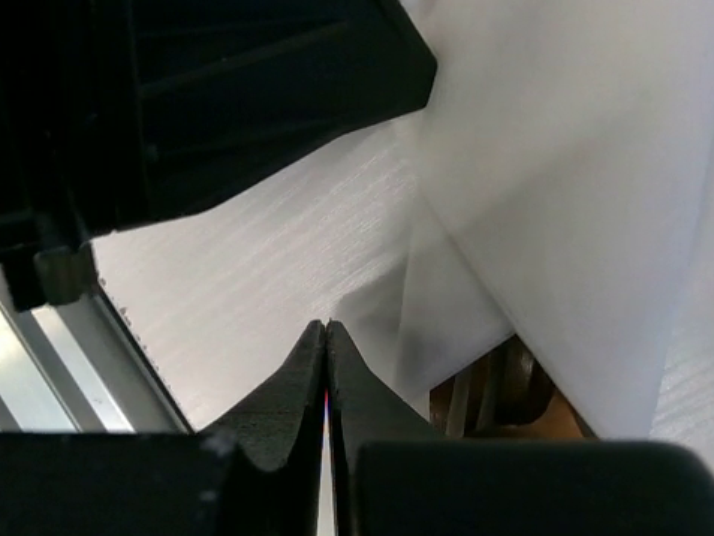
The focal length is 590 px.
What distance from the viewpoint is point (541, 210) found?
136mm

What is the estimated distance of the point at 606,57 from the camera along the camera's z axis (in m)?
0.129

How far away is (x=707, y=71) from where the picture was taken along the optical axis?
0.129 metres

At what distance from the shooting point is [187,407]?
0.175 meters

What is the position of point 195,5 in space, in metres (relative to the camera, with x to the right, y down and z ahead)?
(-0.025, -0.041, 0.090)

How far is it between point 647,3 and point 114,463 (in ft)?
0.456

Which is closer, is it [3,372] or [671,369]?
[671,369]

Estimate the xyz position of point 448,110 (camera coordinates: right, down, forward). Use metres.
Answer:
(0.022, -0.038, 0.141)

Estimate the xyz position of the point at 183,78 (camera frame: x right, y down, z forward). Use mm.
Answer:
(-26, -29, 88)

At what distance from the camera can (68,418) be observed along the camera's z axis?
0.185 m

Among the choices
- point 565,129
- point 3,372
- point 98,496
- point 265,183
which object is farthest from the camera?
point 3,372

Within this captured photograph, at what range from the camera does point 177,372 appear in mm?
174

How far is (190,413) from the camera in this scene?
0.175 metres

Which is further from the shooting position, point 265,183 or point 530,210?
point 265,183

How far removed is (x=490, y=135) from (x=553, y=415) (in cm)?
6.5

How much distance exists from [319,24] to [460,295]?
0.230 feet

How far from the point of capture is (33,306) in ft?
0.227

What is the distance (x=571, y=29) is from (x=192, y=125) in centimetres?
8.6

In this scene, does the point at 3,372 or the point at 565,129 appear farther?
the point at 3,372

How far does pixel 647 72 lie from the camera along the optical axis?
0.128 m

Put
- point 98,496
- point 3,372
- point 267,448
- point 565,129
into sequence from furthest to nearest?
1. point 3,372
2. point 565,129
3. point 267,448
4. point 98,496

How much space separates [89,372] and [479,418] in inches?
4.80
